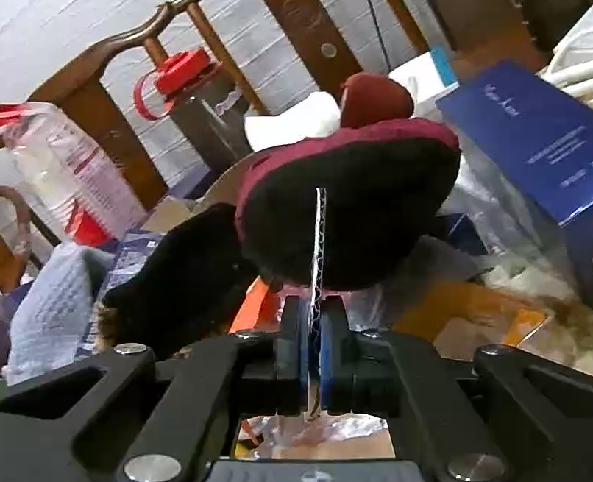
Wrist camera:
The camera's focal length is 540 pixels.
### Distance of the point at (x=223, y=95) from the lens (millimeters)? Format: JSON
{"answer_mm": 465}

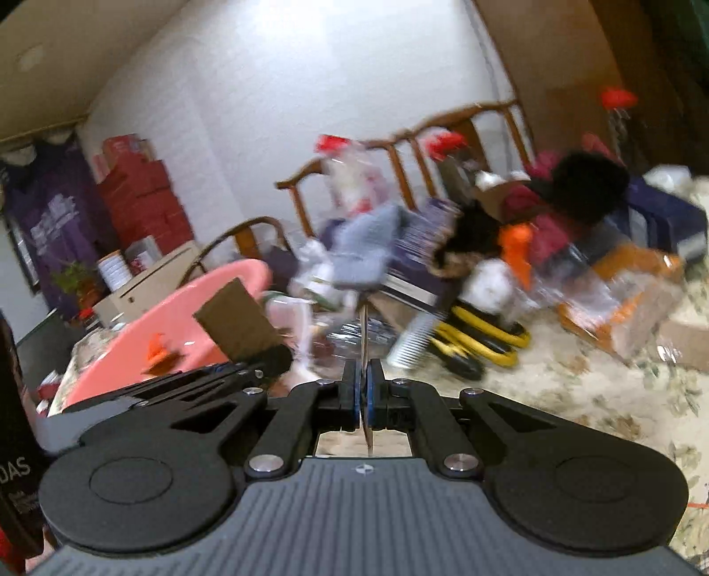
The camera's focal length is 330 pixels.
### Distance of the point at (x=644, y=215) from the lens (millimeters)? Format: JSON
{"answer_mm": 231}

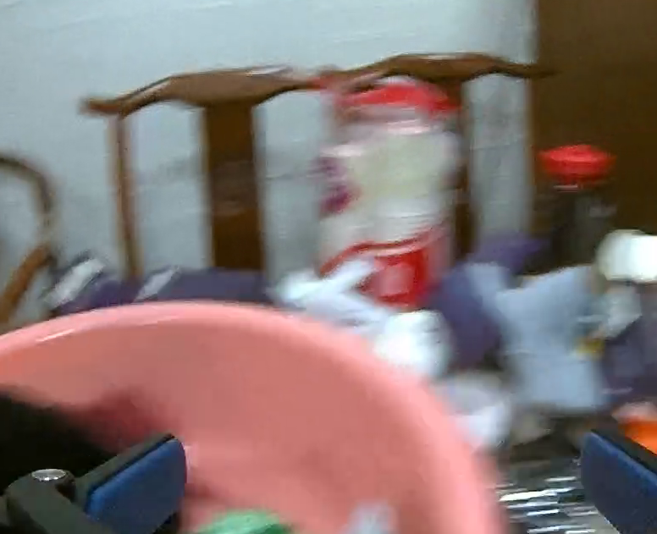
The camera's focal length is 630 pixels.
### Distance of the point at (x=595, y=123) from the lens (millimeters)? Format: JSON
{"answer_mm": 1298}

